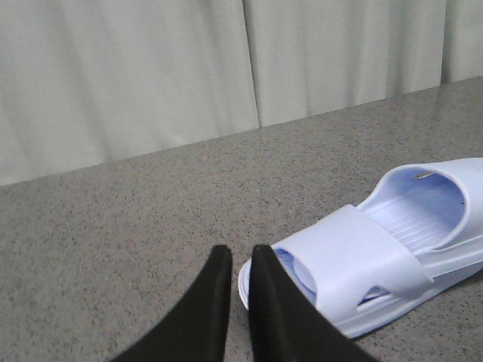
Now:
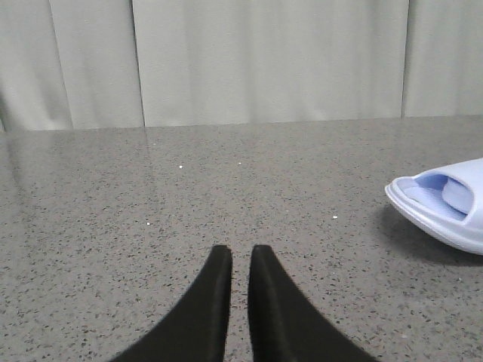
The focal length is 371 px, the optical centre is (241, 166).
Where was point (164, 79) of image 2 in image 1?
out of view
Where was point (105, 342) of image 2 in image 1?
out of view
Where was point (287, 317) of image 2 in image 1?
on the gripper
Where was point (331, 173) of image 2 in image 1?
[193, 235]
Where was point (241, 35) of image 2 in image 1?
[67, 70]
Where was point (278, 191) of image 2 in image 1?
[136, 281]
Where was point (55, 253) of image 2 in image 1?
out of view
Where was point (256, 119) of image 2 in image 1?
[111, 156]
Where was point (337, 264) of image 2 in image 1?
out of view
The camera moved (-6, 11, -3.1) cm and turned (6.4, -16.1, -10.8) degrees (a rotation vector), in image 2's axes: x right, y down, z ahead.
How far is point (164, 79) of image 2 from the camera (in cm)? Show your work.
Match in image 1: out of view, so can't triangulate
Depth: about 60.7 cm
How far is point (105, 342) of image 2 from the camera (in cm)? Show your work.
Match in image 1: out of view, so can't triangulate
Depth: about 21.1 cm
